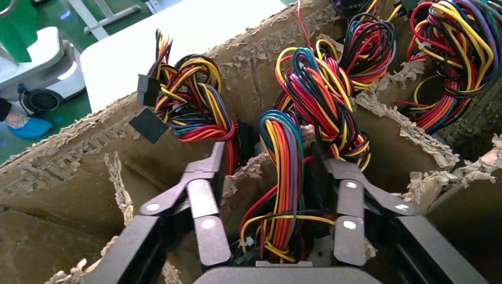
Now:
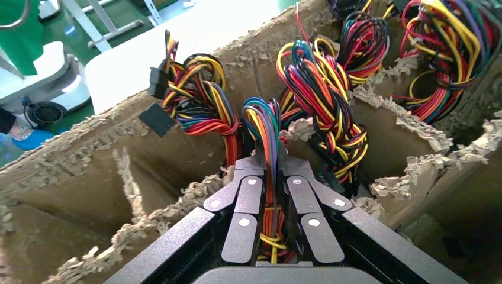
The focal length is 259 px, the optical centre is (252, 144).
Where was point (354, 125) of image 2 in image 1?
[358, 136]
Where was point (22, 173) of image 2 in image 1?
[8, 179]
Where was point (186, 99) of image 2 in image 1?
[180, 104]
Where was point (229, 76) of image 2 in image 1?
[226, 76]
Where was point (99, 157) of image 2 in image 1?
[89, 161]
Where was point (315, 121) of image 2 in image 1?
[317, 131]
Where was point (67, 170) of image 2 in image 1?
[55, 175]
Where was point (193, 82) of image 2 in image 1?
[187, 85]
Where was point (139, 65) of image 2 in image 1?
[135, 56]
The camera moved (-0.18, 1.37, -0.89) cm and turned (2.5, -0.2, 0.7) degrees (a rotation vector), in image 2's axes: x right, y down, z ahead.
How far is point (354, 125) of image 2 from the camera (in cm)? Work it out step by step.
In image 1: (358, 136)
Lens distortion: small
Without the rotation = (358, 136) rotated by (-2.5, 0.2, -0.7) degrees = (359, 146)
Parallax in y = 146 − 125 = 21 px
Pixels from centre = 146 − 144 = 2 px
Depth = (focal length × move down − pixels from centre × move ahead) / parallax = (259 × 1.37 − 2 × (-0.89)) / 21 = (354.83 − (-1.78)) / 21 = 356.61 / 21 = 17.0 cm
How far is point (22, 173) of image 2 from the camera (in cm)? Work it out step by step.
In image 1: (8, 179)
Lens distortion: small
Without the rotation = (8, 179) rotated by (-2.5, 0.2, -0.7) degrees = (8, 193)
Parallax in y = 193 − 173 = 20 px
Pixels from centre = 193 − 144 = 49 px
Depth = (focal length × move down − pixels from centre × move ahead) / parallax = (259 × 1.37 − 49 × (-0.89)) / 20 = (354.83 − (-43.61)) / 20 = 398.44 / 20 = 19.9 cm
